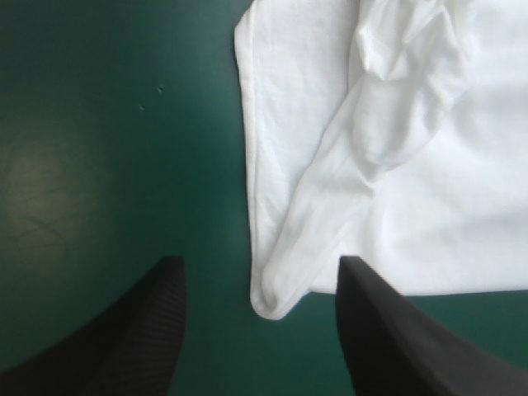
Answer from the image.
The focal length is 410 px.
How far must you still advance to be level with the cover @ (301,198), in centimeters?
10.4

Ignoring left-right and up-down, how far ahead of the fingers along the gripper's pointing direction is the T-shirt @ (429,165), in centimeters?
11.9

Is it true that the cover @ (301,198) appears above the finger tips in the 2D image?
yes

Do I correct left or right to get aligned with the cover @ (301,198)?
right

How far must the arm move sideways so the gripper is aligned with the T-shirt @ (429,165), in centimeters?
right: 9.5

